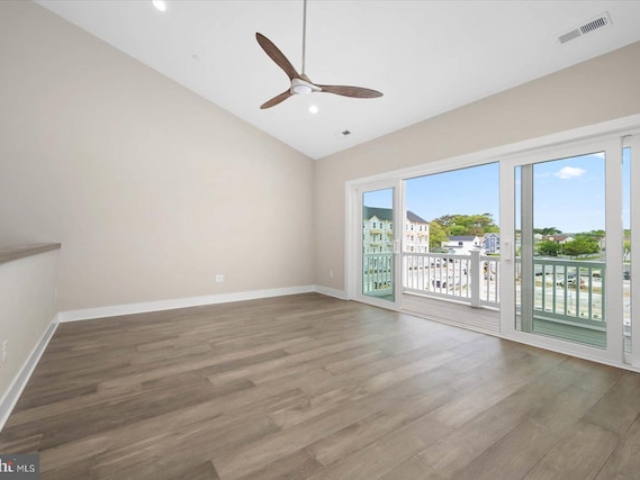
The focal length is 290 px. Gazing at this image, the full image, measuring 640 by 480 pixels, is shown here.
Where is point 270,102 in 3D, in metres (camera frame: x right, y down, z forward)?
(-0.52, -1.44, 3.06)

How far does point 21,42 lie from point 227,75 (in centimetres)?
247

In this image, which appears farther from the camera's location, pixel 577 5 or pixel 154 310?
pixel 154 310

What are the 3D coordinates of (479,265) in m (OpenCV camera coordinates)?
(2.84, 0.46, 5.18)

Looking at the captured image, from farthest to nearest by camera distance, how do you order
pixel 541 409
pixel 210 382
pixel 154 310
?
pixel 154 310, pixel 210 382, pixel 541 409

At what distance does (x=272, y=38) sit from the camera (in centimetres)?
334

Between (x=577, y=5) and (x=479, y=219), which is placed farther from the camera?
(x=479, y=219)

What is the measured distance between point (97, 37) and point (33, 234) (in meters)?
2.84

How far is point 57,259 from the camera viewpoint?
3.85 metres

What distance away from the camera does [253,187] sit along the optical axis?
215 inches

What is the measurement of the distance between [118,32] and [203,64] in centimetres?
111

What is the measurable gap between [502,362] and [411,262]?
12.7 feet

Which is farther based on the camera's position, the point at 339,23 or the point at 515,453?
the point at 339,23

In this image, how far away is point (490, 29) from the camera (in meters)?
2.59

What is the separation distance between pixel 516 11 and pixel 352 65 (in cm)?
161

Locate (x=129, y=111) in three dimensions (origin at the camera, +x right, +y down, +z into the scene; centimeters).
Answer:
(-281, -190, 433)

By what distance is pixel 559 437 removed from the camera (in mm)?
1645

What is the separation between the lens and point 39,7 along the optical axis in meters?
3.78

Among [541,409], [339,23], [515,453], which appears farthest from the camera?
[339,23]

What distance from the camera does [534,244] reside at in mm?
3126

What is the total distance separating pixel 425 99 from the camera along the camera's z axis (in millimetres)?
3665

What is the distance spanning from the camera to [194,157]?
483 centimetres

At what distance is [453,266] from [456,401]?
4123mm
